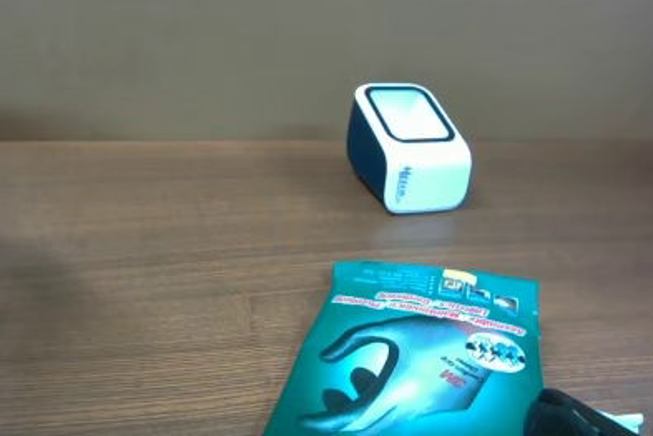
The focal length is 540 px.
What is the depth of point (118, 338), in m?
0.339
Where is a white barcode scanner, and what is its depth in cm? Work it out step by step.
Position in the image: (407, 148)
Opposite edges: (348, 148), (469, 148)
Size in the image = 469 - 348 = 121 px
True size ≈ 11.4 cm
Depth = focal length * true size / size in the image = 540 * 11.4 / 121 = 50.9 cm
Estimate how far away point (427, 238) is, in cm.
47.0
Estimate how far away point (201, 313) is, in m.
0.364
